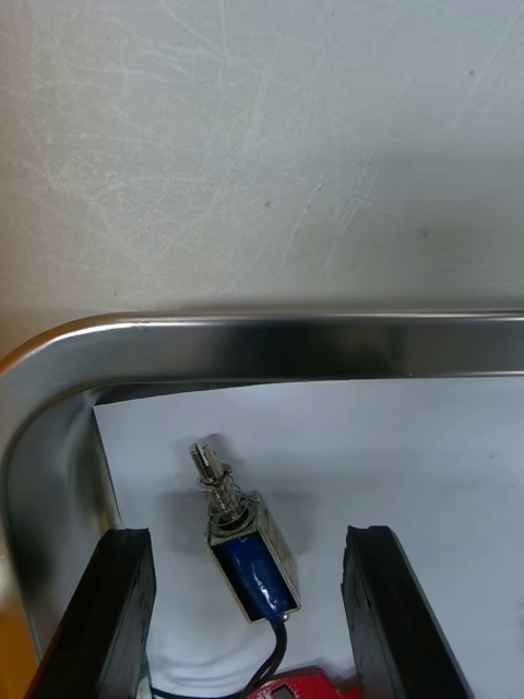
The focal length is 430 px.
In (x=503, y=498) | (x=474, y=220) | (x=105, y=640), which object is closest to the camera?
(x=105, y=640)

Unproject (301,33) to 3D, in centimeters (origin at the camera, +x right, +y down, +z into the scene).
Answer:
(1.0, -6.2, 8.6)

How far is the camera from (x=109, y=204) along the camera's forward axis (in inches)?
3.74

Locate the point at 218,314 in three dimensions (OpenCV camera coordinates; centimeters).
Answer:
(-0.8, -0.6, 10.2)

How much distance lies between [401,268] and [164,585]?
110 mm

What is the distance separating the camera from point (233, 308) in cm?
10.2

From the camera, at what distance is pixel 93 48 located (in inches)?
3.38

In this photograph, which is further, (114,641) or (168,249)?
(168,249)

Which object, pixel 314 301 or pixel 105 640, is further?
pixel 314 301

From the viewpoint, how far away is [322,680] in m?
0.135

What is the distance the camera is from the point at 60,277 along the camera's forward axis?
99mm

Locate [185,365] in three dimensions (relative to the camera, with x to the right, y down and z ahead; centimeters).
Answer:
(-1.2, 0.5, 7.7)

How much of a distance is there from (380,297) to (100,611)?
0.286 feet

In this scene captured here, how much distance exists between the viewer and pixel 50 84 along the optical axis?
88 mm

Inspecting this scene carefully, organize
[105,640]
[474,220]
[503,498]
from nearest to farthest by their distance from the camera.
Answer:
1. [105,640]
2. [474,220]
3. [503,498]

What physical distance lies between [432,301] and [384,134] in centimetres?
4.0

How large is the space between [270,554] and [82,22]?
0.125 m

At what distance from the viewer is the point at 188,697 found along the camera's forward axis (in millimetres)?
139

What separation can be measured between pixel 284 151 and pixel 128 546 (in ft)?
0.307

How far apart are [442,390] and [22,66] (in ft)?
0.392

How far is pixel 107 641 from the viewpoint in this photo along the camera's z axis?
7.2 centimetres

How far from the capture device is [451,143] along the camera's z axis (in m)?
0.093
